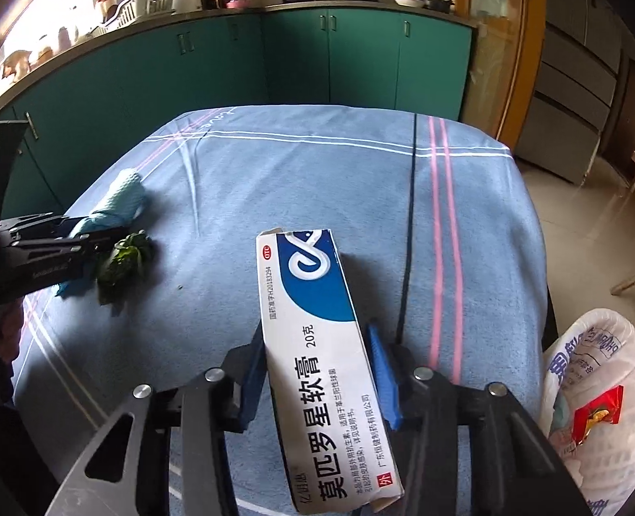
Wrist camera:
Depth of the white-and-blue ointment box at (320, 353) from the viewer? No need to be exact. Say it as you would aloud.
Ten centimetres
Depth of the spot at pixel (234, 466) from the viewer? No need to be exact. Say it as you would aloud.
Eight centimetres
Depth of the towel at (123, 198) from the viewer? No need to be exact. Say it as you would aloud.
Eighteen centimetres
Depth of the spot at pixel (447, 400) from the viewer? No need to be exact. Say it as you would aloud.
Six centimetres
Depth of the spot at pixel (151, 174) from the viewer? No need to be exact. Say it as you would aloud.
Twenty-five centimetres
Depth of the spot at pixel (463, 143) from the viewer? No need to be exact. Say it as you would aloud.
Twenty-three centimetres
